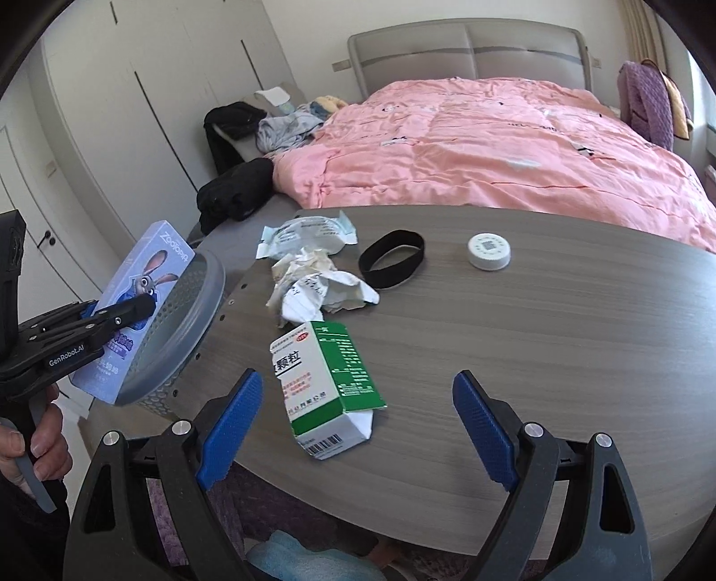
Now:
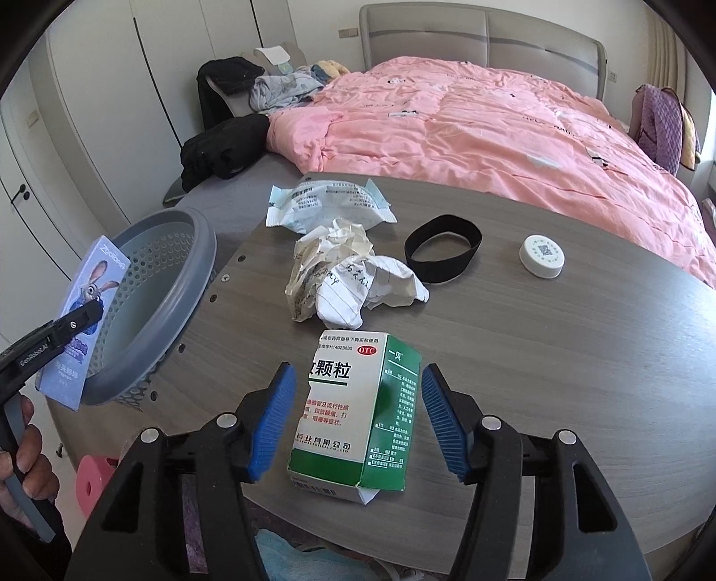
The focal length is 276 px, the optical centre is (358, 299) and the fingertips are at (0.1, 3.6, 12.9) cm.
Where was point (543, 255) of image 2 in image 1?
[486, 250]
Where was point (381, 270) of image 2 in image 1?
[332, 281]
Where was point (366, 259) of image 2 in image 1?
[319, 274]
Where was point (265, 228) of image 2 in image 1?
[259, 261]
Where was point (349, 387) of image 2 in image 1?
[303, 362]
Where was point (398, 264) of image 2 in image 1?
[347, 275]
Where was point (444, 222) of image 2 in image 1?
[395, 236]
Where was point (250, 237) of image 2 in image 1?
[250, 269]
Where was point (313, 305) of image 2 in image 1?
[282, 312]
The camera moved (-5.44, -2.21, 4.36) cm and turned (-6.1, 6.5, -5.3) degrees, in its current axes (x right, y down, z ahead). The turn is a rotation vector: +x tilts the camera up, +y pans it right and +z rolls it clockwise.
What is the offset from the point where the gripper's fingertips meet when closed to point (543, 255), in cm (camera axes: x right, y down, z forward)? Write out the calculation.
Match in image 1: (486, 250)
Lens distortion: too large to triangulate
Depth ≈ 17.8 cm
Right of the camera ≈ 14.4 cm
Down from the camera ≈ -3.4 cm
From the fingertips = (right, down, depth) − fingertips = (14.4, -3.4, 17.8) − (0.1, 3.6, 12.9) = (14.3, -7.0, 4.9) cm
Is that point where the fingertips would close? no
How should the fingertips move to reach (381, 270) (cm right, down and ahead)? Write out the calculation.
Match in image 1: (332, 281)
Lens distortion: small
With the camera's turn undone = (332, 281) rotated by (6.1, -6.5, 5.3) degrees = (303, 247)
Disparity in x = 303 − 381 = -78 px
Pixels from centre = 303 − 358 = -55 px
Depth = (focal length × move right − pixels from centre × move ahead) / disparity = (276 × (-5.44) − (-55) × 4.36) / (-78) = (-1501.44 − (-239.8)) / (-78) = -1261.64 / (-78) = 16.2 cm
Right of the camera = (x − centre x) × depth / focal length = (381 − 358) × 16.2 / 276 = 1.3 cm
Down from the camera = (y − centre y) × depth / focal length = (270 − 299) × 16.2 / 276 = -1.7 cm
From the fingertips = (right, down, depth) − fingertips = (1.3, -1.7, 16.2) − (0.1, 3.6, 12.9) = (1.2, -5.3, 3.3) cm
Is that point where the fingertips would close? no
